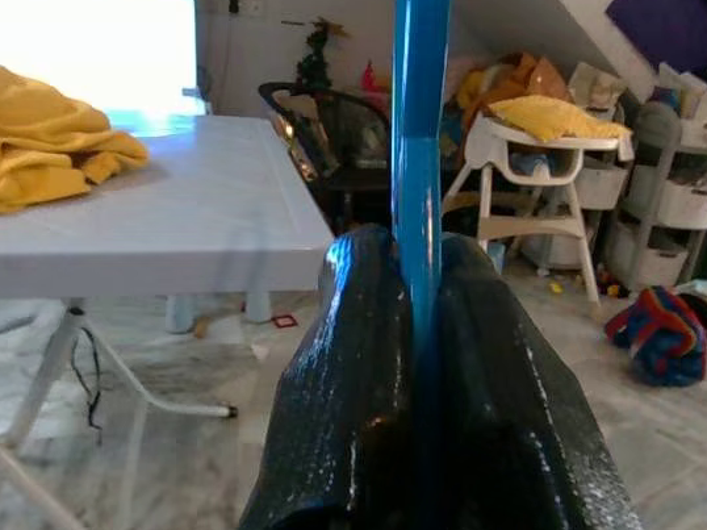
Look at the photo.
What's the front-to-back distance from pixel <259, 276> to pixel <151, 159>, relative to the camera (millimetres)? Answer: 234 millimetres
Estimate depth: pixel <72, 153>. [millimetres] Answer: 571 millimetres
Which has the larger depth value, pixel <7, 463> or pixel <698, 512>? Answer: pixel <698, 512>
Checking: how far is pixel <237, 279> from my camera right now (millimetres)? Answer: 481 millimetres
What's the depth of pixel <285, 382> in this frame (millimetres)? Answer: 67 millimetres
Pixel <285, 382> is how far from pixel <72, 153> (millimetres)? Answer: 598 millimetres
